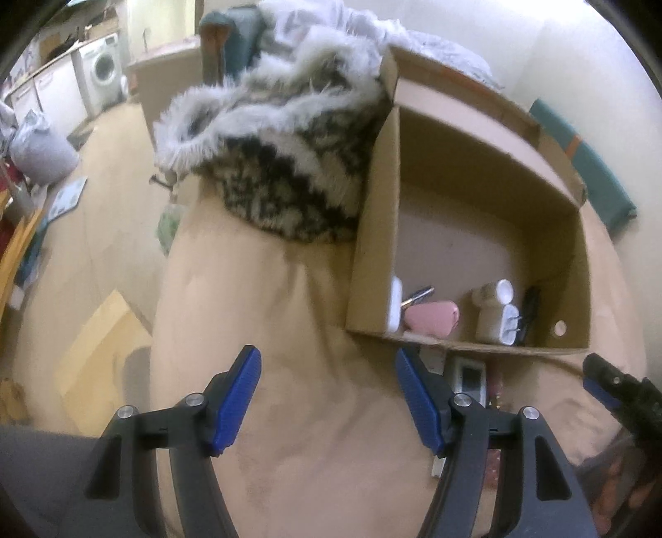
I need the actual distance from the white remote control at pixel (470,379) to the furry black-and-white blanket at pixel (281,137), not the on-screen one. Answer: It comes to 30.3 cm.
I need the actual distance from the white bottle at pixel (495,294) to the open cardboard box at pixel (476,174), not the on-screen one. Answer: It comes to 12.9 cm.
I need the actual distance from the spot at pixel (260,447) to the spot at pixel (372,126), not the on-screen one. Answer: It comes to 32.5 cm.
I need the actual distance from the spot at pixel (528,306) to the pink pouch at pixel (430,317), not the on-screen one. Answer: It comes to 16.7 cm.
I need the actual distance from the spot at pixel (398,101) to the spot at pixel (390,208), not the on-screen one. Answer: It comes to 11.0 cm.
